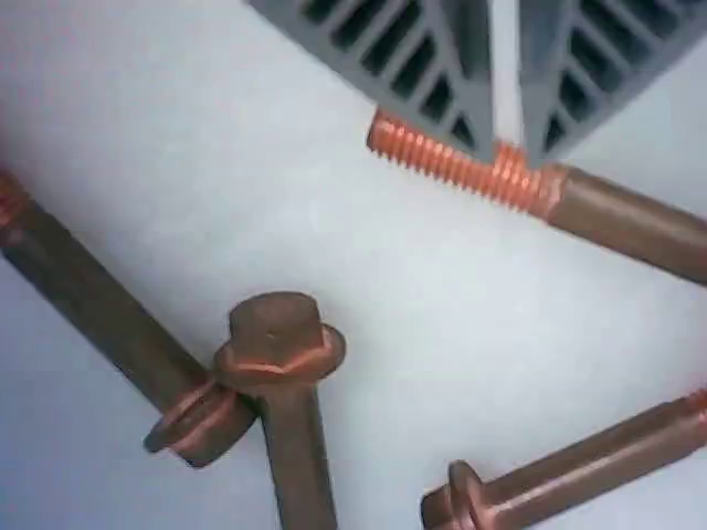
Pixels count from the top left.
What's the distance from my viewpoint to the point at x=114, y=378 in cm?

roughly 17.7 cm

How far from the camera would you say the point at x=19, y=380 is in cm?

roughly 17.7 cm

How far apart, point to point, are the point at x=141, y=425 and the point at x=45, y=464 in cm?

roughly 3.3 cm

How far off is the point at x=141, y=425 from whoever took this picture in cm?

roughly 17.1 cm

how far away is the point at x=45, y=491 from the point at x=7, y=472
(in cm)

roughly 1.6 cm

